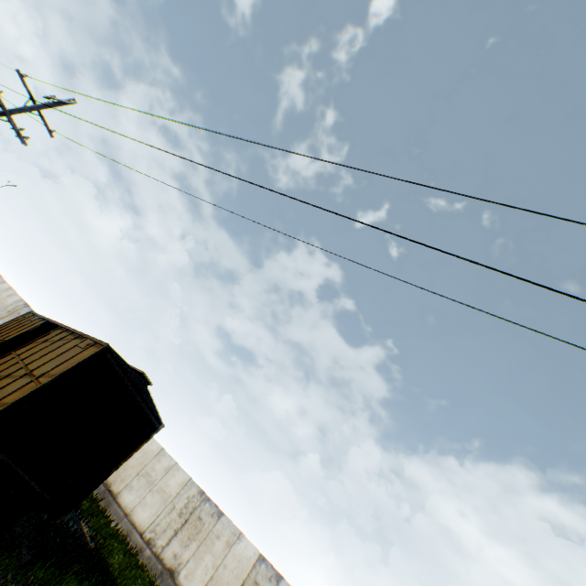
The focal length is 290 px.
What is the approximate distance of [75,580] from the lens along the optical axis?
7.80 metres

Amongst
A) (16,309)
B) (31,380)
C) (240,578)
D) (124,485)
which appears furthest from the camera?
(16,309)

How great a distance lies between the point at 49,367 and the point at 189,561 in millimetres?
11294

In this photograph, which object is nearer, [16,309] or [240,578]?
[240,578]

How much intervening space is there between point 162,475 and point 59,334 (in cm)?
960

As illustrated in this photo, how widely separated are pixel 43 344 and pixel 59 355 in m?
2.42

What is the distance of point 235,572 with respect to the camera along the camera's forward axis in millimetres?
12828

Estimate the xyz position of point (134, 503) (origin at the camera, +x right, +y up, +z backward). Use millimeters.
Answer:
(-7934, -10494, -14633)

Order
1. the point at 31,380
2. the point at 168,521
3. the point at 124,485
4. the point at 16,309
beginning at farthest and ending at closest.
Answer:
the point at 16,309 → the point at 124,485 → the point at 168,521 → the point at 31,380

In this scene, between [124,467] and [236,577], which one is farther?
[124,467]

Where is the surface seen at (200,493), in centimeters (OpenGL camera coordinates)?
(-474, -1020, -1494)

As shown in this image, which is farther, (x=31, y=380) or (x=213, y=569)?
(x=213, y=569)

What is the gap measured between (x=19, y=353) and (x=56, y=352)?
2.45m

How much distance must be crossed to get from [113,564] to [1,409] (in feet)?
26.2

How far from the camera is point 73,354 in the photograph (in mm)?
8422

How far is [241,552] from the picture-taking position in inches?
524

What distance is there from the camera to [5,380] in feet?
27.3

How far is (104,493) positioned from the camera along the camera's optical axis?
14.9 meters

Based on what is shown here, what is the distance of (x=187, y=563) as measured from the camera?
13.0 m

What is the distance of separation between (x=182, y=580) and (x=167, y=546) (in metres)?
1.51

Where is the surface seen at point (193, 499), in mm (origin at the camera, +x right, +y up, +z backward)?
(-4999, -10389, -14742)

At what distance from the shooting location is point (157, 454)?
16.2m

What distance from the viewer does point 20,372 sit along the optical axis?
27.9ft
